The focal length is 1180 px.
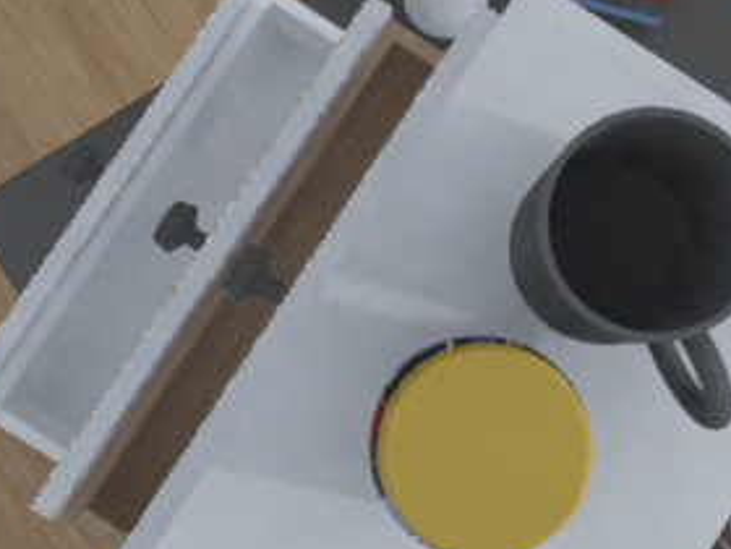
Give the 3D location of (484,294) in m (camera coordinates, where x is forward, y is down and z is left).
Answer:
(0.459, 0.008, -0.047)

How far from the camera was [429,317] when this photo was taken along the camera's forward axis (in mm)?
458

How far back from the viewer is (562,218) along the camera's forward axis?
45.6cm

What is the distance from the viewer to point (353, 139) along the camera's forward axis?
0.63m

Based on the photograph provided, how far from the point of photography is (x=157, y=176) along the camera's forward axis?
2.209 ft

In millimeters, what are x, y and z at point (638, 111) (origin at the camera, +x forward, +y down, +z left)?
(371, -52, -87)

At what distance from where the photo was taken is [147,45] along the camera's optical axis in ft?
4.93

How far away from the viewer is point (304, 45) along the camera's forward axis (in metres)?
0.73

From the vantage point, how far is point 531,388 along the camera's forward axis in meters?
0.35

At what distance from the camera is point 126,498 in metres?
0.62

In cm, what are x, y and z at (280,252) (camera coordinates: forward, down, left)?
(63.1, -1.2, 4.4)

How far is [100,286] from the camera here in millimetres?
702
